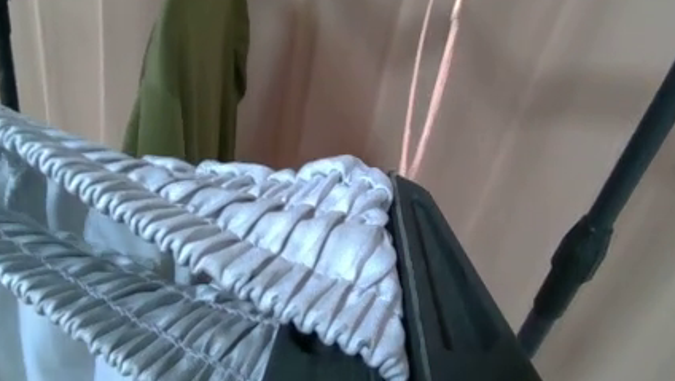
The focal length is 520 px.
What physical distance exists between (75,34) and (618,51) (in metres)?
0.749

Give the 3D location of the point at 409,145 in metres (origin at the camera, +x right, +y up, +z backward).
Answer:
(0.096, 0.059, -0.682)

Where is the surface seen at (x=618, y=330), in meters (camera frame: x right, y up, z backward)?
(0.380, -0.189, -0.682)

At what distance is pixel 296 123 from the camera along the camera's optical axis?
2.393 feet

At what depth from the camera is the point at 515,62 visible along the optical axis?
0.588m

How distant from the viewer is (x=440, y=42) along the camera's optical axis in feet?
1.989

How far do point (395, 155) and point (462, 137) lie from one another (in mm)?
93

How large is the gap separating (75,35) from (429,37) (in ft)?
1.799

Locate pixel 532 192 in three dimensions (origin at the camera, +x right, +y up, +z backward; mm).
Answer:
(245, -2, -645)

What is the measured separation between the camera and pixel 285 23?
660 mm

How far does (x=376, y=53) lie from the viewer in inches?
25.06

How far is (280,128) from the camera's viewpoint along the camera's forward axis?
29.40 inches

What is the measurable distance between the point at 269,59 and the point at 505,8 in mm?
305

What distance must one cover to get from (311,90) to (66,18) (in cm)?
40.6

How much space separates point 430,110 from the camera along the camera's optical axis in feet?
2.121

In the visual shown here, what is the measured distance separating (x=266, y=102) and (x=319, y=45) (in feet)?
0.404

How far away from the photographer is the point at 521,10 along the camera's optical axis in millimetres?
562

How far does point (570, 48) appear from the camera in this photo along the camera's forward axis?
0.561 meters

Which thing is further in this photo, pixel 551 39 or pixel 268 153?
pixel 268 153
